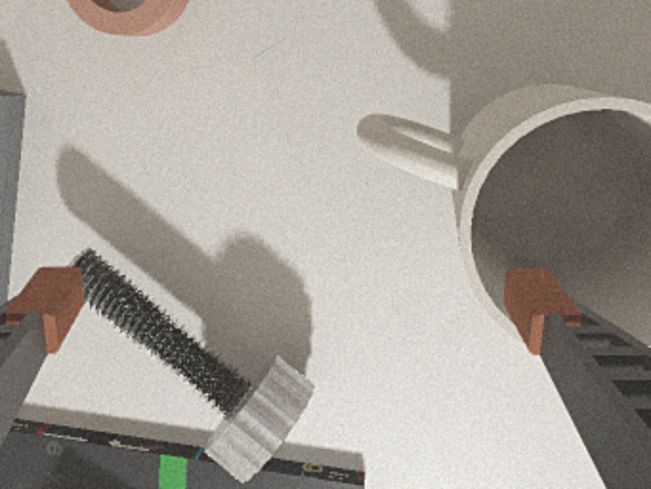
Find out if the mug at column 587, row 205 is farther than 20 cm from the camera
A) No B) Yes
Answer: B) Yes
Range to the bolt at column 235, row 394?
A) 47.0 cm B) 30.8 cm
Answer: B) 30.8 cm
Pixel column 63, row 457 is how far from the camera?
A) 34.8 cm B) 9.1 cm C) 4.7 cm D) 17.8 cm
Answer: A) 34.8 cm
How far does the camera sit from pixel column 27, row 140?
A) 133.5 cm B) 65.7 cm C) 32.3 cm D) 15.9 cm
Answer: C) 32.3 cm
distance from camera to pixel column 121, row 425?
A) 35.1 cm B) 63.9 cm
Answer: A) 35.1 cm
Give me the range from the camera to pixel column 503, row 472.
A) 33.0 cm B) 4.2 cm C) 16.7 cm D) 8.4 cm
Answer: A) 33.0 cm
